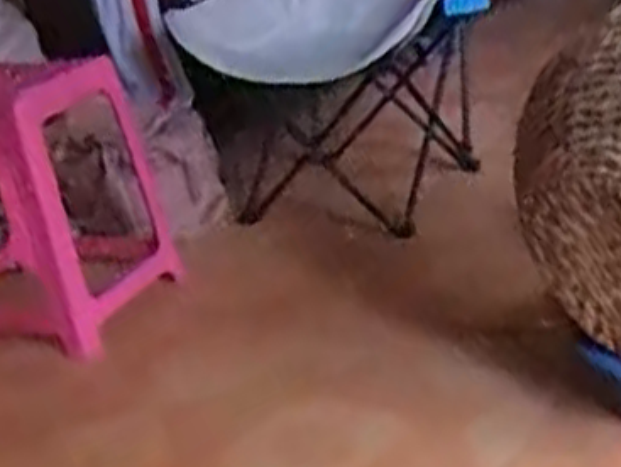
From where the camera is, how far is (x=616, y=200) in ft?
4.013

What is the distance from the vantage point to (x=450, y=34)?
2269 millimetres

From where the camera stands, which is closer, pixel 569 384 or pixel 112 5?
pixel 569 384

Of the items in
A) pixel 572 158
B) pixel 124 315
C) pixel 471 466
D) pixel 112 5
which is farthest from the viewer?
pixel 112 5

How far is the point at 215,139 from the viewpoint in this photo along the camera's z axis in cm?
234.8

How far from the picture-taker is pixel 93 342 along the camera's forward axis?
6.693 feet

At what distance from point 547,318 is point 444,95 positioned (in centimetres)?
96.4

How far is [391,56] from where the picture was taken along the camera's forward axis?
2273mm

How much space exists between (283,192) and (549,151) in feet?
3.820

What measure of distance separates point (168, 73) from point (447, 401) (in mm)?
1155

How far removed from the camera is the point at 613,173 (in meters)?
1.205

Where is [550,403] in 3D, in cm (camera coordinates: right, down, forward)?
(32.7, 23.1, 143.8)

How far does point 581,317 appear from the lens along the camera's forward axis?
1.380 metres

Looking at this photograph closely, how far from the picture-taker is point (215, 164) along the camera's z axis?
2.438 meters

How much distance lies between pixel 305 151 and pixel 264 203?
0.148 m

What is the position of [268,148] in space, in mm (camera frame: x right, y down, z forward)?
(-89, -182, 2361)

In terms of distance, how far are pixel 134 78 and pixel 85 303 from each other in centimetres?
57.9

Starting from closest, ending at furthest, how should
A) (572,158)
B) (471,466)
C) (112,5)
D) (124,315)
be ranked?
(572,158), (471,466), (124,315), (112,5)

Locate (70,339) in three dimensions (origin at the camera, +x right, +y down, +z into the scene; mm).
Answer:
(-441, 197, 2038)

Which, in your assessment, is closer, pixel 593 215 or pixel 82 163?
pixel 593 215

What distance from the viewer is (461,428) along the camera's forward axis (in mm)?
1472

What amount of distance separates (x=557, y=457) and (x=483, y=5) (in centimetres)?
121.1

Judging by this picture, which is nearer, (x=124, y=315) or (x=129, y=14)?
(x=124, y=315)
